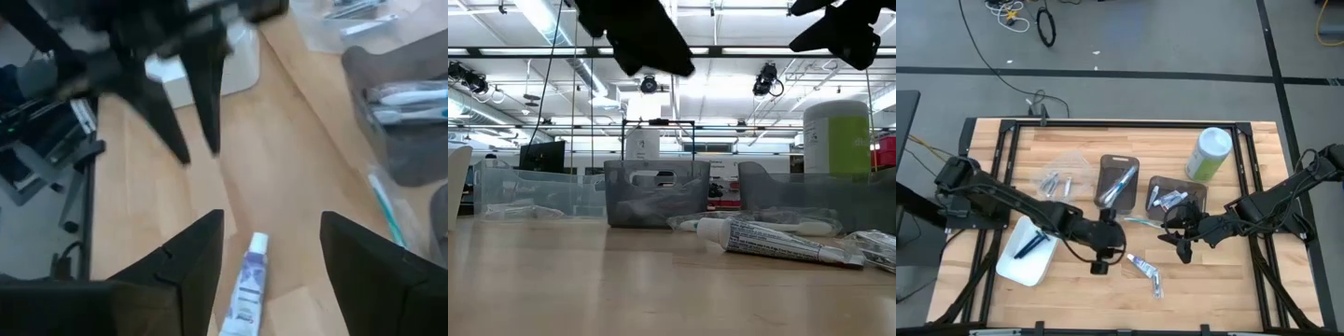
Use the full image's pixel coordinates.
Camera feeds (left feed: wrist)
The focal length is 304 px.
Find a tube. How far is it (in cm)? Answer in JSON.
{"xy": [247, 289], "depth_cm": 27.8}
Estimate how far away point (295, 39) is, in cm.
47.4
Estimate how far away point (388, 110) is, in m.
0.321
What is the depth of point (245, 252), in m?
0.313
